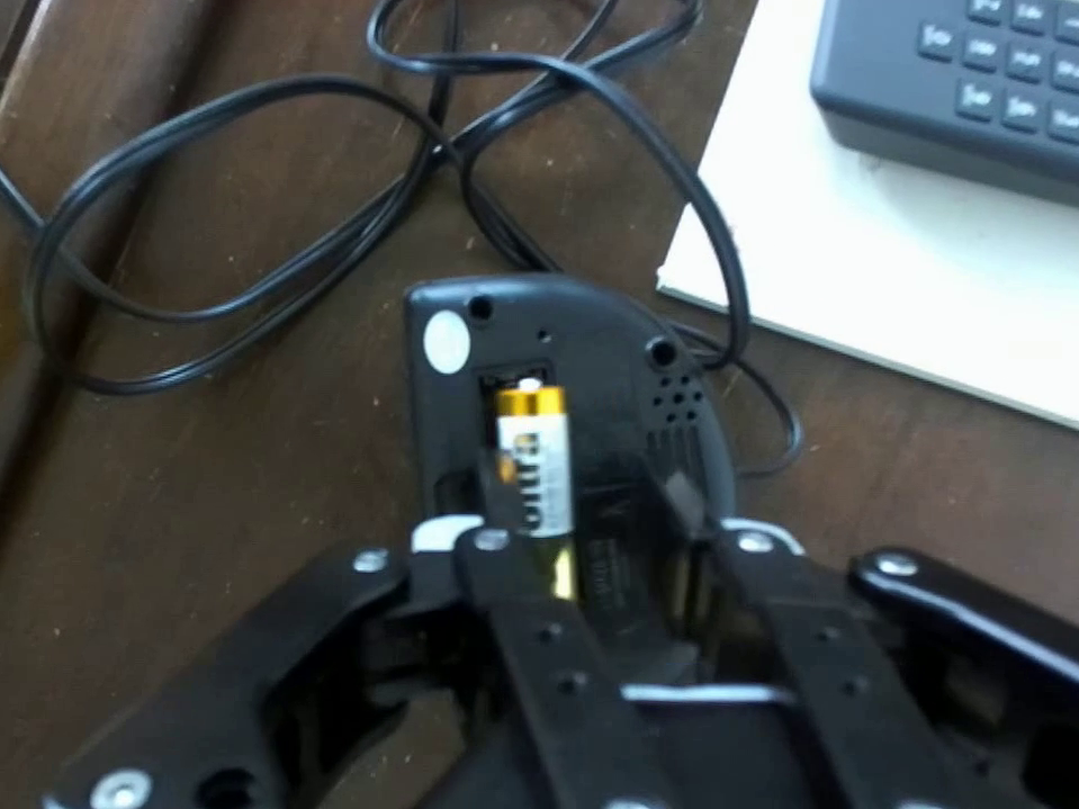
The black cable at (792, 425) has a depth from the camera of 21.0 centimeters.
